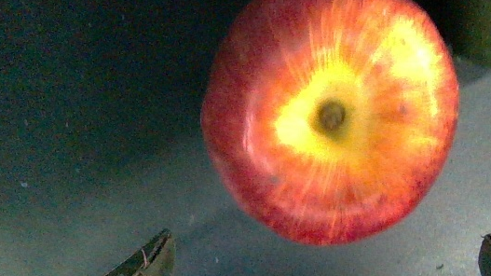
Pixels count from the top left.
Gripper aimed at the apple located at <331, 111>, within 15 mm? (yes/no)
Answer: no
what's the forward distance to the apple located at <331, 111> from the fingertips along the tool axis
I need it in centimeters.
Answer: About 1.2 cm.
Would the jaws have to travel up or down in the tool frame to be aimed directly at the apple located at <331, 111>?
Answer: Up.
